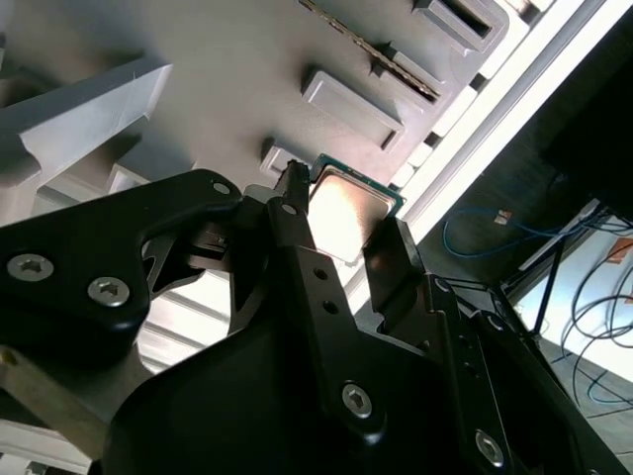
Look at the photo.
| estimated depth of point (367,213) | 0.150 meters |
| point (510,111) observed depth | 0.231 meters |
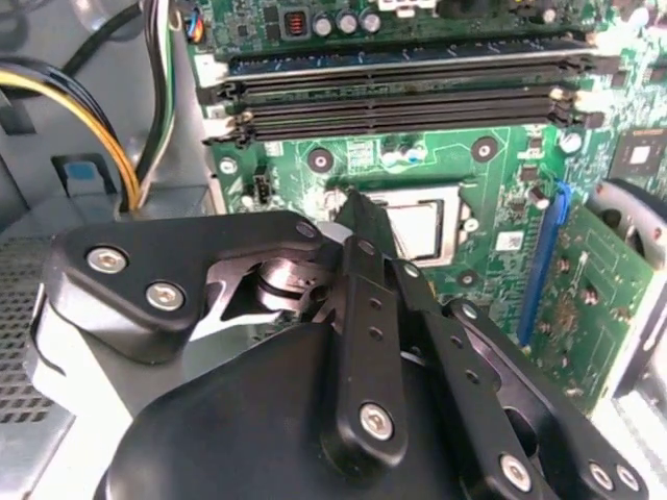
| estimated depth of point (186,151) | 0.201 meters |
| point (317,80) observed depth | 0.167 meters |
